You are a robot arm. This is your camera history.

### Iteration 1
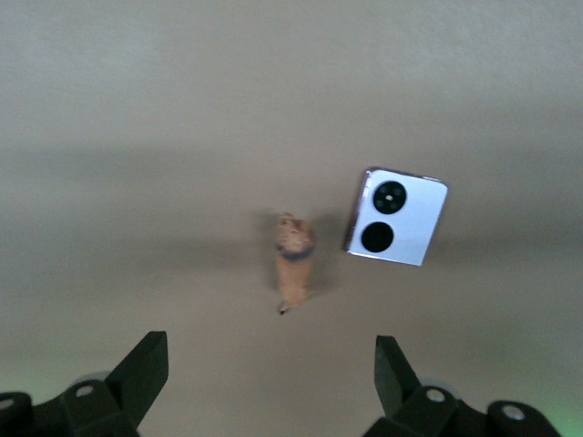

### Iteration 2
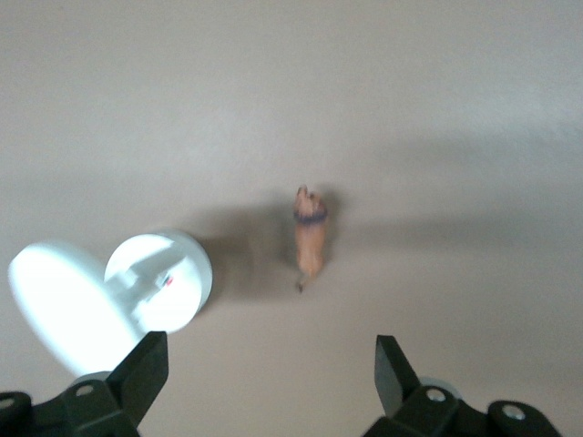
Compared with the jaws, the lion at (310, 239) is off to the right.
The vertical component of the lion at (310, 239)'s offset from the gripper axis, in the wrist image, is 1.2 in up.
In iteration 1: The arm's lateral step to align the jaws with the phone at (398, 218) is 4.1 in right.
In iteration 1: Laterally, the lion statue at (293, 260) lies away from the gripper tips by 0.4 in right.
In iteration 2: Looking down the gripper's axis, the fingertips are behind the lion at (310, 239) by 7.5 in.
